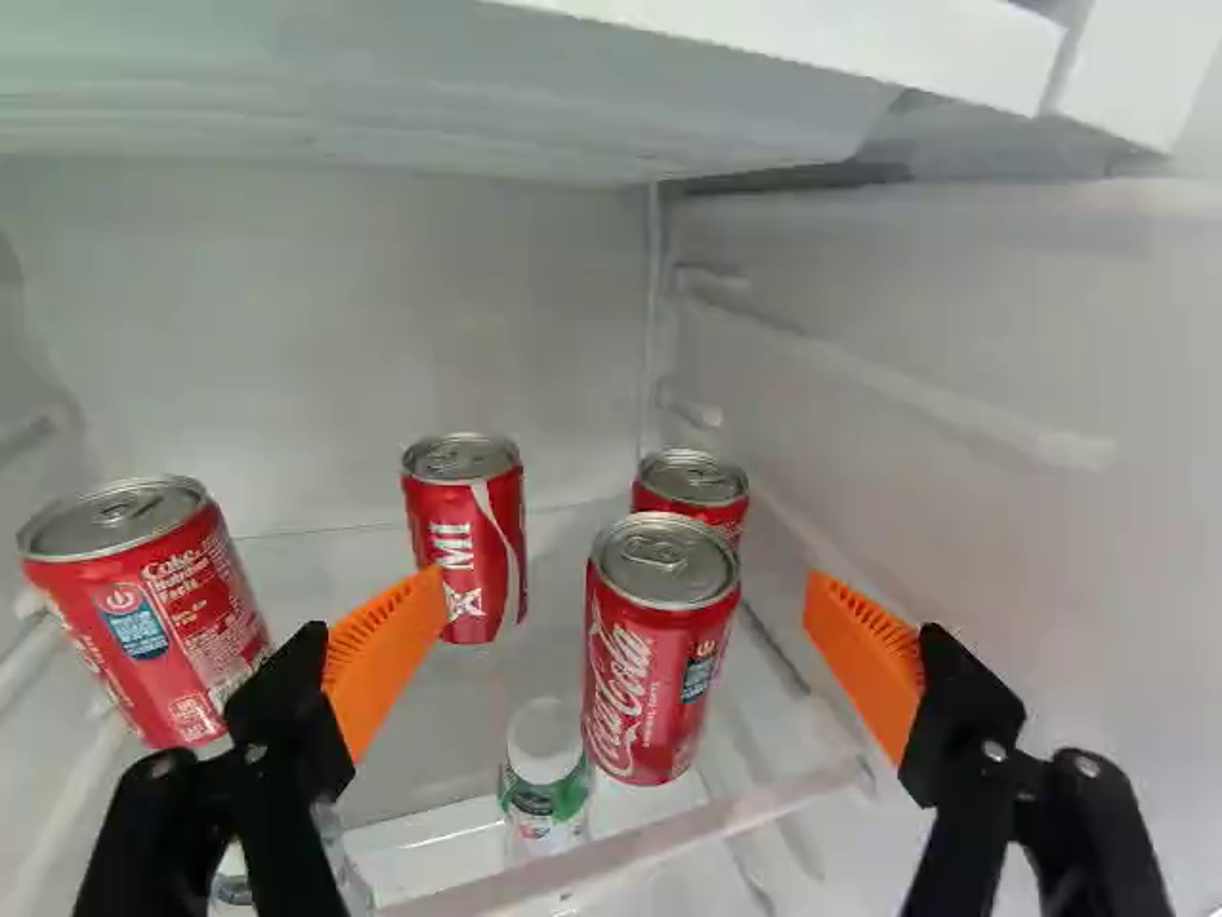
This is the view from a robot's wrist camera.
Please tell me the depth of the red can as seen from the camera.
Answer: The red can sits about 0.151m away.
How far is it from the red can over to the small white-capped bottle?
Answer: About 0.134m apart.
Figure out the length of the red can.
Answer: I'd put the red can at 0.111m.
